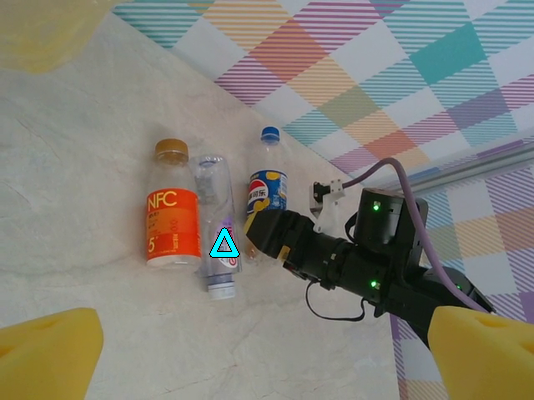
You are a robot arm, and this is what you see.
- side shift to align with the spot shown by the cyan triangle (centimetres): left by 5
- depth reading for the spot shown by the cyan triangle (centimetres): 39
